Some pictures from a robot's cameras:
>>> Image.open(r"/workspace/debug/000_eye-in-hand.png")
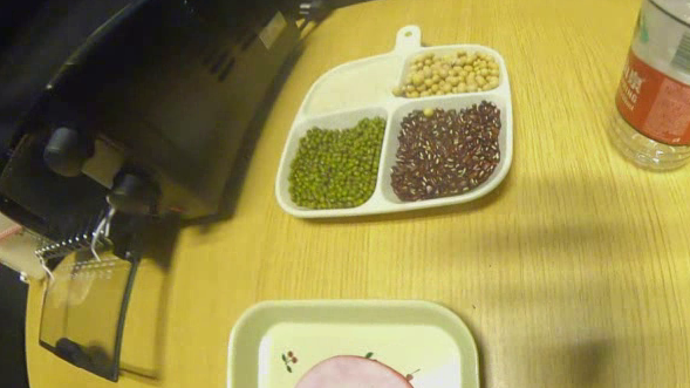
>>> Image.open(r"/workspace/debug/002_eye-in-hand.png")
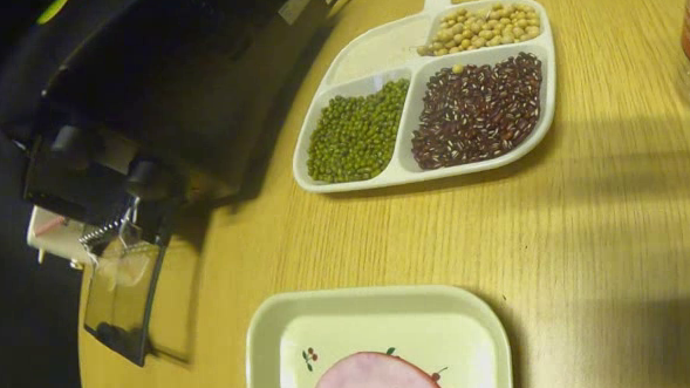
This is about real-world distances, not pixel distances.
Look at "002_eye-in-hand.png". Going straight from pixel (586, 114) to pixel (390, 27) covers 16.9 centimeters.
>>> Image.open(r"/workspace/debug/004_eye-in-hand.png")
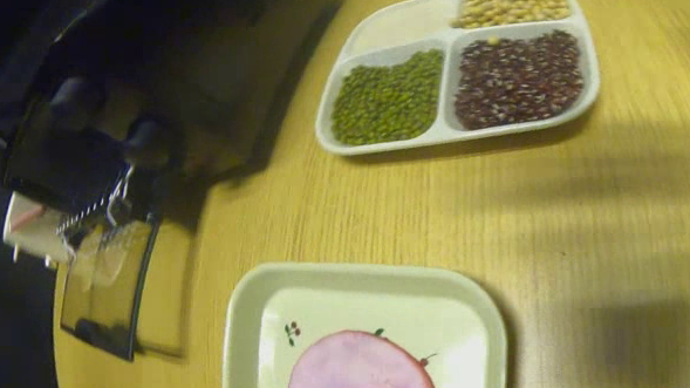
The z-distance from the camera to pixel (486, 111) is 16.5 centimeters.
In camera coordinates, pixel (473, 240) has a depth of 15.1 centimeters.
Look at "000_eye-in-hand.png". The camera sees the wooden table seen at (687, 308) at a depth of 11.9 centimeters.
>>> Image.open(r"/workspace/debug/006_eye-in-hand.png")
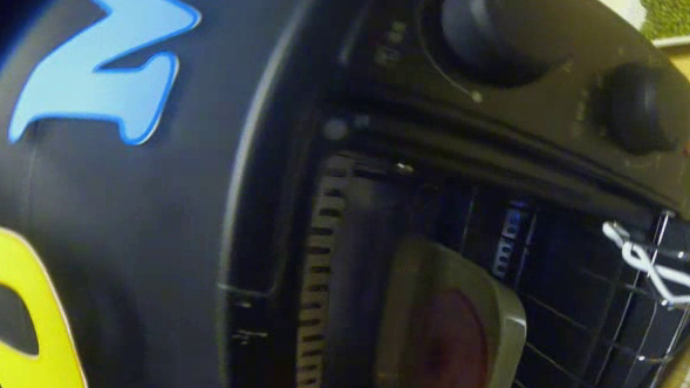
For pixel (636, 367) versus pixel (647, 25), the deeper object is pixel (647, 25).
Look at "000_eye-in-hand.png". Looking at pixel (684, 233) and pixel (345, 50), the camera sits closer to pixel (684, 233).
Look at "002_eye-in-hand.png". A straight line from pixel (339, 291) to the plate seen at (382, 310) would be 2.4 centimeters long.
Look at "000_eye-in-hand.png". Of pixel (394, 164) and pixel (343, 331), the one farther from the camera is pixel (394, 164).
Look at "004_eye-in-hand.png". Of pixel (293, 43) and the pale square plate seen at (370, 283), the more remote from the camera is pixel (293, 43).
